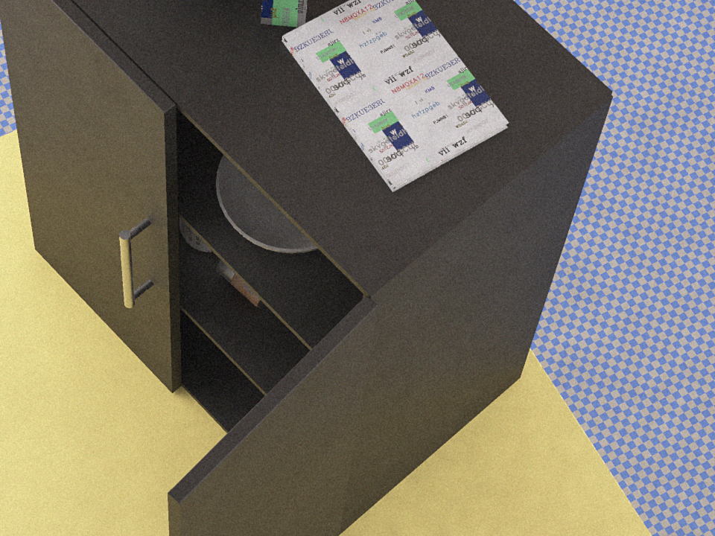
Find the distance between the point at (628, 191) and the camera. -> approx. 3.50 meters
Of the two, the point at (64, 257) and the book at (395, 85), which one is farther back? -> the point at (64, 257)
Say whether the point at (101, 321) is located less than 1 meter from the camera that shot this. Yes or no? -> no
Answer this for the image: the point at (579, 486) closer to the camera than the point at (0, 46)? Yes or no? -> yes
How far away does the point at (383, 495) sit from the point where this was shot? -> approx. 2.52 meters
